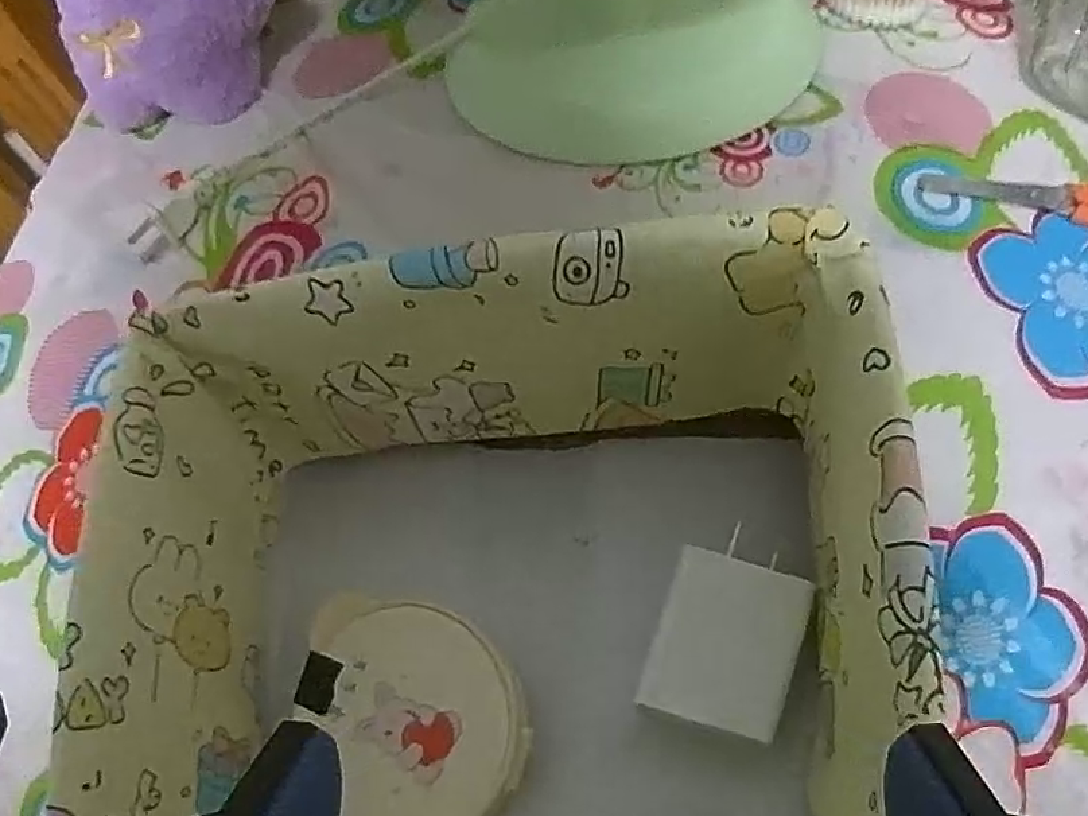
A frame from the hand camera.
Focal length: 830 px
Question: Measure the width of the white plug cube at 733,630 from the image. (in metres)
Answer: The white plug cube at 733,630: about 0.038 metres.

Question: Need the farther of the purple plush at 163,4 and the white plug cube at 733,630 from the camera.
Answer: Farther: the purple plush

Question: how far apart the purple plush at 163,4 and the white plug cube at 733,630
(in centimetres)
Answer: Roughly 38.7 centimetres in a straight line.

